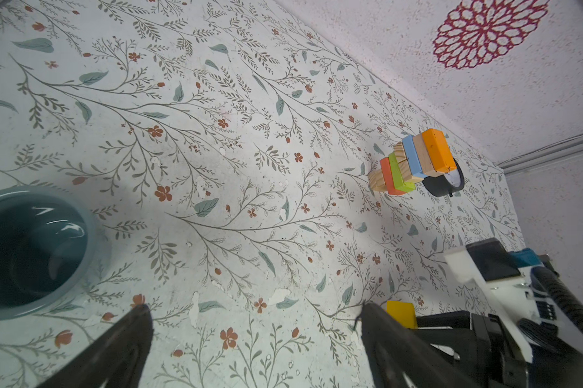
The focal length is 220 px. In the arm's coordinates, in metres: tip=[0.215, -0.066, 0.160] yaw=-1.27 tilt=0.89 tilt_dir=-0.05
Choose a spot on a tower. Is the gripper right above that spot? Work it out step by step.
Tower: at (410, 161)
Where the gripper would land: (198, 295)
Gap right in the image ≈ 0.295 m
Gap up in the image ≈ 0.171 m
Image right, in the arm's axes = (cos(yaw), sin(yaw)) = (cos(-1.27), sin(-1.27)) = (0.296, -0.955)
Image up, in the arm's axes = (-sin(yaw), cos(yaw)) = (0.955, 0.296)
Move = gap right × image right + gap up × image up = 0.295 × (0.296, -0.955) + 0.171 × (0.955, 0.296) = (0.251, -0.231) m
Goal = tip + move = (0.215, -0.066) + (0.251, -0.231) = (0.466, -0.297) m
Length of the move = √(0.251² + (-0.231)²) = 0.341 m
Lined up (within 0.02 m)? 0.341 ≥ 0.02, so no
